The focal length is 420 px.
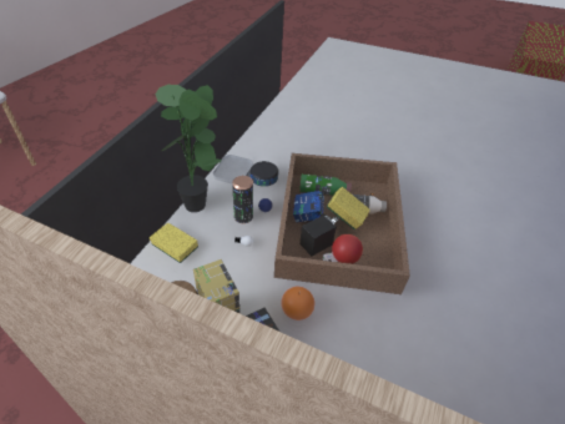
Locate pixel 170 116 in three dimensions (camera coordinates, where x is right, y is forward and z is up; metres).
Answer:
(-0.269, 0.993, 0.230)

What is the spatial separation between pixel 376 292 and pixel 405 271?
91 millimetres

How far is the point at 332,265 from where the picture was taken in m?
0.965

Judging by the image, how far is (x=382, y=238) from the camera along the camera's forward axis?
1125mm

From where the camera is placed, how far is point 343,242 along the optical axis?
991mm

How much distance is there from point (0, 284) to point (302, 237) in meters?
0.693

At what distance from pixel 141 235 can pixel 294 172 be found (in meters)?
0.600

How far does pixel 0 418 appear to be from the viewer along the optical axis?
1.427 m

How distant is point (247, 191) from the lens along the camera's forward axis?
1055 mm

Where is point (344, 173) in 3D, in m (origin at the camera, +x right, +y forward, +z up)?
(0.183, 1.268, 0.112)

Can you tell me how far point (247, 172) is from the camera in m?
1.274

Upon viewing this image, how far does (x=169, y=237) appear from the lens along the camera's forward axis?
1.057 meters

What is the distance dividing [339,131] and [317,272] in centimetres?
64.2

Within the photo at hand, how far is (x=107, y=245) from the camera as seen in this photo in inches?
50.75

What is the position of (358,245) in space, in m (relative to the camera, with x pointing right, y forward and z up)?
(0.175, 0.992, -0.077)

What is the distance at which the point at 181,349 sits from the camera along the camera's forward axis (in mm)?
375

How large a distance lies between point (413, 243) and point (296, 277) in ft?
1.093
